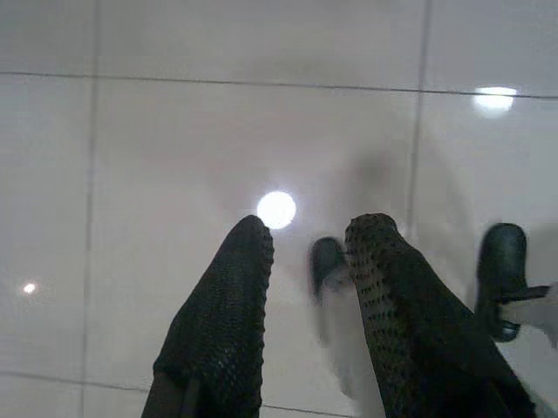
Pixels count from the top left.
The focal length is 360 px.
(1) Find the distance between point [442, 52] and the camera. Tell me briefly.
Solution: Along the camera's viewing axis, point [442, 52] is 54.6 cm out.
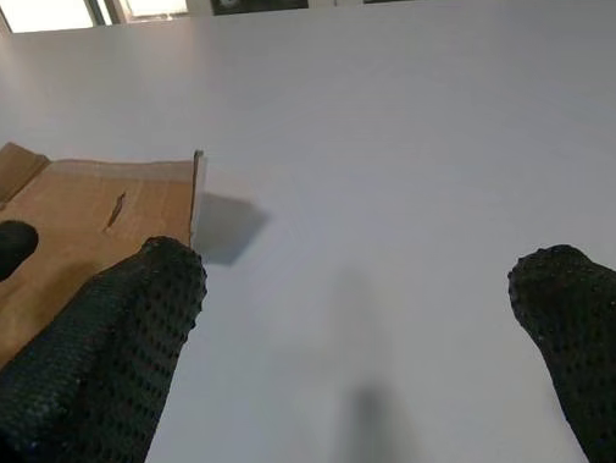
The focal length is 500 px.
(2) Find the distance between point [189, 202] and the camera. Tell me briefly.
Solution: Along the camera's viewing axis, point [189, 202] is 25.0 cm out.
